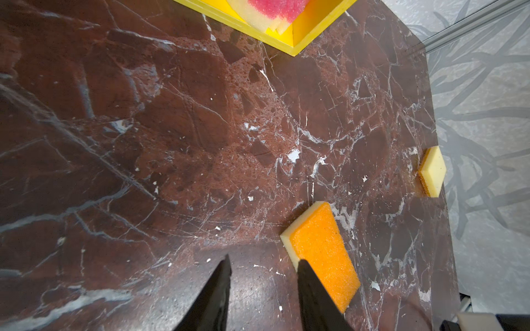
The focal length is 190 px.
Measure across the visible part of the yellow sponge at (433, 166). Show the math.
Actual span ≈ 12.1 cm
Opposite edges: (425, 193), (439, 147)
Apparent span = sqrt((439 - 425)^2 + (193 - 147)^2) = 48 px
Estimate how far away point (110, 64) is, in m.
0.143
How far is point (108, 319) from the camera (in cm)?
12.6
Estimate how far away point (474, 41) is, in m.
0.540
